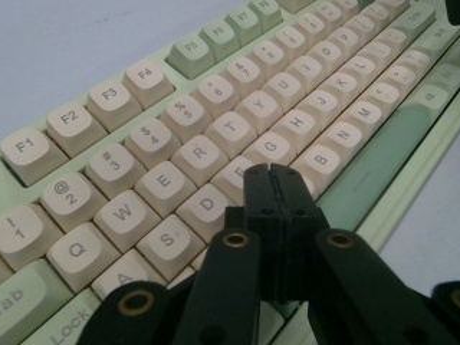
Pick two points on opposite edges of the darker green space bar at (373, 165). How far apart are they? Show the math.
True size: about 1.7 cm
Endpoints: (358, 154), (392, 179)
Size in pixels = sqrt((392 - 358)^2 + (179 - 154)^2) = 42 px
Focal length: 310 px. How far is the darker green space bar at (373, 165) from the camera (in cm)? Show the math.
Distance = focal length * true size / size in pixels = 310 * 1.7 / 42 = 12.5 cm
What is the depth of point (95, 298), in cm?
9.7
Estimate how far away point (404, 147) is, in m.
0.139
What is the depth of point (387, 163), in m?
0.133
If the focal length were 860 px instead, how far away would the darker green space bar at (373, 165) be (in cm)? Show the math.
Distance = focal length * true size / size in pixels = 860 * 1.7 / 42 = 34.8 cm
